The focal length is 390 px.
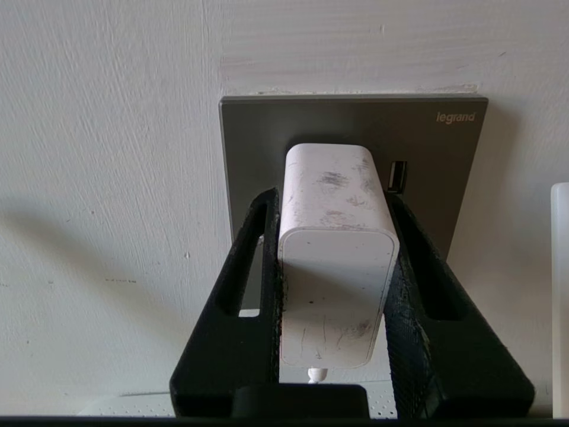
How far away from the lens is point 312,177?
0.113 metres

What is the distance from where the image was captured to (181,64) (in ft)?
0.417

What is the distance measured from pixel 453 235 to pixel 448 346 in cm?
9.0

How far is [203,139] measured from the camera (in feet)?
0.453

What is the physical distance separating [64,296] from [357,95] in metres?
0.148

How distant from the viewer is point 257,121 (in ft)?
0.420

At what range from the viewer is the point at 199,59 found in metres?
0.127

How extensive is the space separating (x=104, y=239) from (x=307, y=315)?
3.74 inches

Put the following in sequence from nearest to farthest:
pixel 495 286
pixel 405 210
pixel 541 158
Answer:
pixel 405 210 < pixel 541 158 < pixel 495 286

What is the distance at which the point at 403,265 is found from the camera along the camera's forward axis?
9.4 centimetres

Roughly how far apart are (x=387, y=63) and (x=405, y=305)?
0.276ft

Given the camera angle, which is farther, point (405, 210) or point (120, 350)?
point (120, 350)

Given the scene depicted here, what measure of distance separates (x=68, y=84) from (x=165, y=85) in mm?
31

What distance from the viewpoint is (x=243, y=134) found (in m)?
0.130

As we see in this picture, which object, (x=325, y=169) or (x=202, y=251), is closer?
(x=325, y=169)

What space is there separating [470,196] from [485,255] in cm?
3.3

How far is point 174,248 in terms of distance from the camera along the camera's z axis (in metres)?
0.160

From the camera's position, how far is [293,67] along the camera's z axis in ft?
0.423

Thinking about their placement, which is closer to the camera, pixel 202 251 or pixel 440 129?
pixel 440 129

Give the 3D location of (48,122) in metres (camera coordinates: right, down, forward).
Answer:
(-0.080, -0.031, 0.134)

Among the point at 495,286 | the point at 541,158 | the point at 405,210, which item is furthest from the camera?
the point at 495,286

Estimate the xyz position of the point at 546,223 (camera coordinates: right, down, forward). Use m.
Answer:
(0.112, 0.004, 0.161)

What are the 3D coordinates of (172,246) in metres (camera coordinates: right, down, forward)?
(-0.046, 0.014, 0.160)
